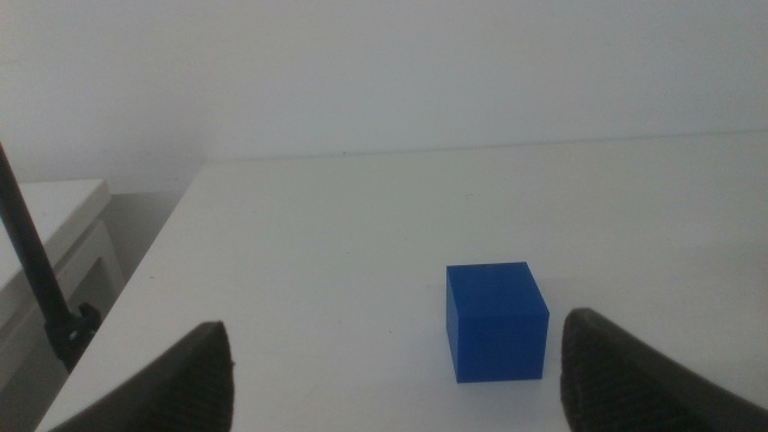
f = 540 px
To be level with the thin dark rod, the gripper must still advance twenty-six centimetres.
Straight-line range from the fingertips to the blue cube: eighteen centimetres.
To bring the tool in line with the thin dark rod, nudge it left.
